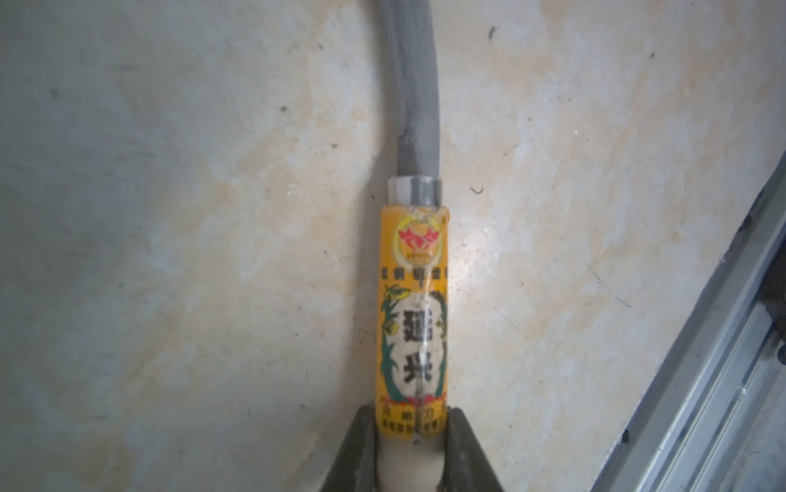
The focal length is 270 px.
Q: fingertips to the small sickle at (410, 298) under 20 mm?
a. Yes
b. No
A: b
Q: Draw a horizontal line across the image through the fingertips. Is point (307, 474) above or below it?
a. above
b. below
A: b
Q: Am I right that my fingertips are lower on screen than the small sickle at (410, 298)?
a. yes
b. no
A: a
